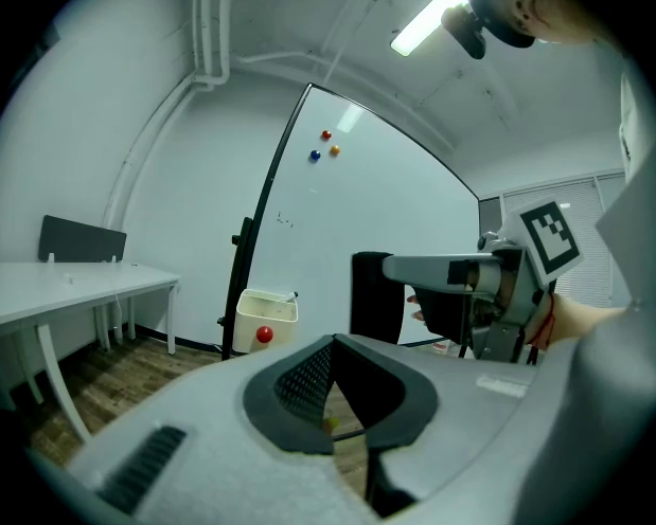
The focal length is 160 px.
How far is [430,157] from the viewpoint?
1.994ft

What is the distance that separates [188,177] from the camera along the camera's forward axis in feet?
3.609

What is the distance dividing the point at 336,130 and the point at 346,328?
2.061 ft

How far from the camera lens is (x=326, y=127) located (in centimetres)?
42.2

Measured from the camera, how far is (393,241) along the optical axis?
20.13 inches

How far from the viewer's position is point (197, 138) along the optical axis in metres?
1.080

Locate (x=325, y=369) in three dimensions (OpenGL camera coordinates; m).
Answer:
(-0.001, -0.071, -0.094)

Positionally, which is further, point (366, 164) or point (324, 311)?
point (366, 164)

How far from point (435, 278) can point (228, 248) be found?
154.6 cm

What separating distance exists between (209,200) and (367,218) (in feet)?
4.820

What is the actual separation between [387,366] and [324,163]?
1.618 feet

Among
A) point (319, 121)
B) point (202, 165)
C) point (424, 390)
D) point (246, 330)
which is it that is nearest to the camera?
point (424, 390)

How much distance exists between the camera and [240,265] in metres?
0.344

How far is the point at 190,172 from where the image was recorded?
110.2 centimetres

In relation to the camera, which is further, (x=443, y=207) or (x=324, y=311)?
(x=443, y=207)

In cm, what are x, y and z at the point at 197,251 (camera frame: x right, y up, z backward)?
(-116.6, 9.8, -120.0)

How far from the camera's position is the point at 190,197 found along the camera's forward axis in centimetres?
113.3

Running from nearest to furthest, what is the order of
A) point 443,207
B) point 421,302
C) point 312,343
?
point 312,343 → point 421,302 → point 443,207

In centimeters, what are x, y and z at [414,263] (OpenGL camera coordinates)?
(7.6, -0.1, -13.1)

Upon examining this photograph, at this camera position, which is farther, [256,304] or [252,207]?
[252,207]

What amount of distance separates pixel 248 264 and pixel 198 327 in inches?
58.86

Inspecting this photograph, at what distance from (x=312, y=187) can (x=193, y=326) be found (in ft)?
5.530

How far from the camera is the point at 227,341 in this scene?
0.325m
